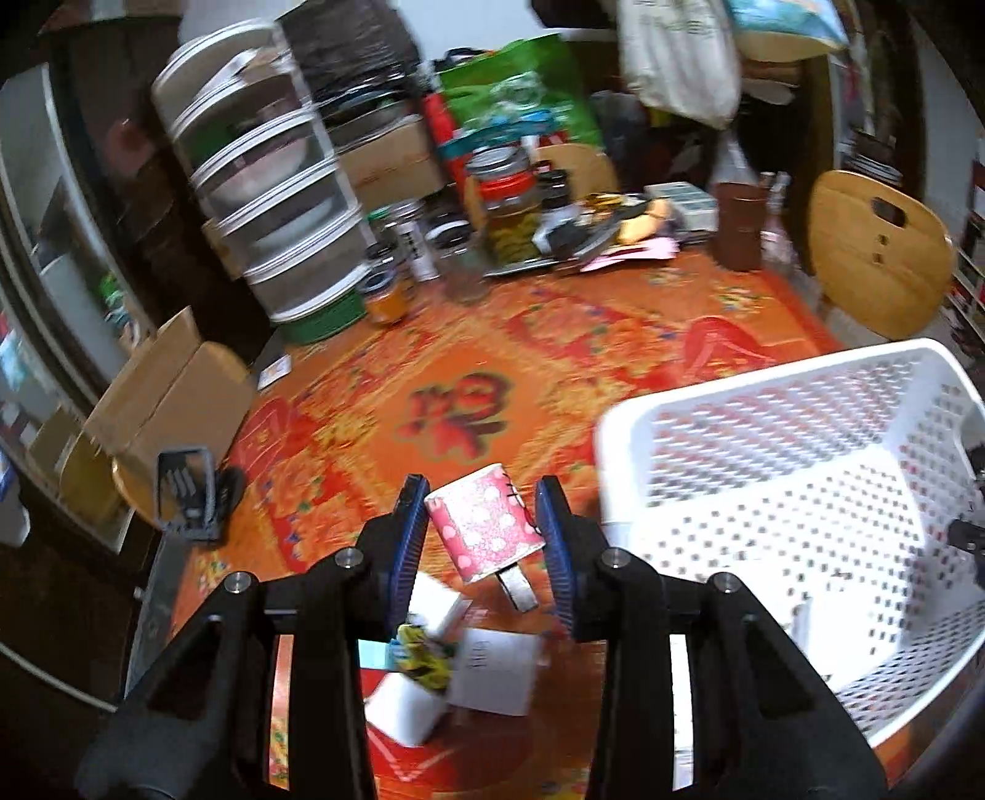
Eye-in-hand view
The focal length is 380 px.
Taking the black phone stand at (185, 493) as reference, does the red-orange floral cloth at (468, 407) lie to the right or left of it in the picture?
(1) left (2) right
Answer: 2
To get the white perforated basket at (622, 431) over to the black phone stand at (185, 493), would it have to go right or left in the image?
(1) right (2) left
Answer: 2
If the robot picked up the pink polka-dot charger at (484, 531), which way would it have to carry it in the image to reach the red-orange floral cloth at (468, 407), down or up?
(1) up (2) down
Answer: 1
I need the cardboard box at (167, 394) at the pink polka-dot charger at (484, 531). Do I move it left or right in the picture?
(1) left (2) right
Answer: 2
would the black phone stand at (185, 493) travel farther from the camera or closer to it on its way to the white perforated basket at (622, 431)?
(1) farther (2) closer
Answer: 2
